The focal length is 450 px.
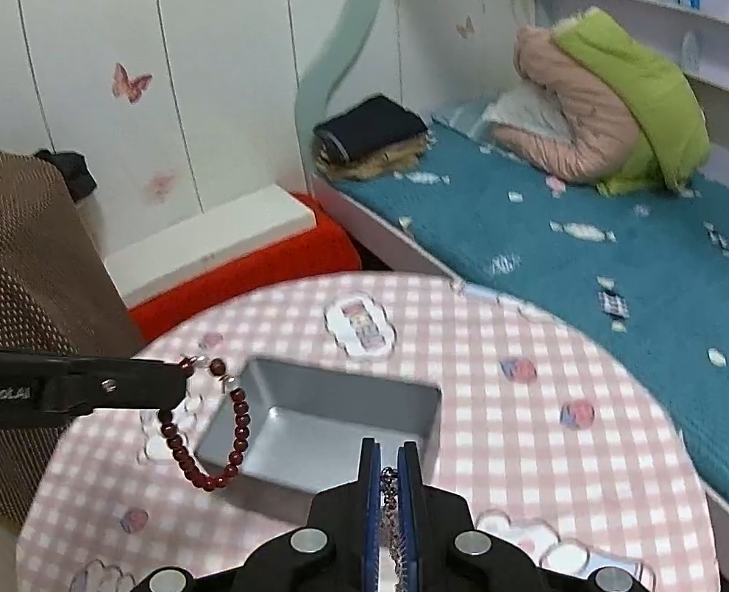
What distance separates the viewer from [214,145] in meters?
1.328

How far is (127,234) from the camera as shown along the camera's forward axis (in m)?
1.305

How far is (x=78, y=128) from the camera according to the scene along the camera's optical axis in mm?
1064

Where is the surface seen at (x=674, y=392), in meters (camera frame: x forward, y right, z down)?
(0.635, 0.530, 0.154)

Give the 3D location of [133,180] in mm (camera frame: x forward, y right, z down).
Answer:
(1237, -706, -367)

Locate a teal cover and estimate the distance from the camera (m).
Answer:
(681,304), 0.801 m

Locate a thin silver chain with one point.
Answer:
(392, 517)

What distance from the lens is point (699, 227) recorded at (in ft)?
3.378

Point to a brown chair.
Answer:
[12,274]

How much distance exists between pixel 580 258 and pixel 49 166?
1.221m

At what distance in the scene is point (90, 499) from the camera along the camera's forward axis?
30.5cm

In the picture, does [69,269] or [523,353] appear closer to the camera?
[523,353]

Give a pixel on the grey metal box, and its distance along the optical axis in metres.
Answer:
[328,429], 0.345 metres

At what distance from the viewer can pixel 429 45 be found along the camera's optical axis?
4.898 ft

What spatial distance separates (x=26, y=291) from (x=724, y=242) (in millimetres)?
1577

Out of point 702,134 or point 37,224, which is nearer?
point 37,224

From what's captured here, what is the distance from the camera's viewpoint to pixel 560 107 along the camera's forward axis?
4.051 feet

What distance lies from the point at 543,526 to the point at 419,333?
21.1 cm

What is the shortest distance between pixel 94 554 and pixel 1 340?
452mm

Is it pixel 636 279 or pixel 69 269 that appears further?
pixel 636 279

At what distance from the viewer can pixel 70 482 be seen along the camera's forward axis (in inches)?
12.54
